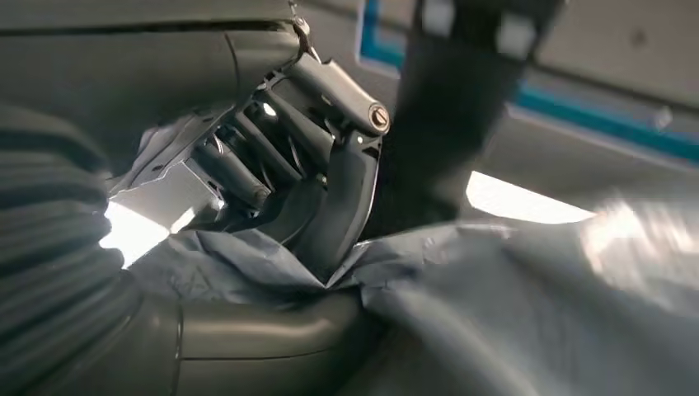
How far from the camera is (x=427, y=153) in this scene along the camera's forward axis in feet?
1.323

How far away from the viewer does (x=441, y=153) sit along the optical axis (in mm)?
401

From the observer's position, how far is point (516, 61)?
302 mm
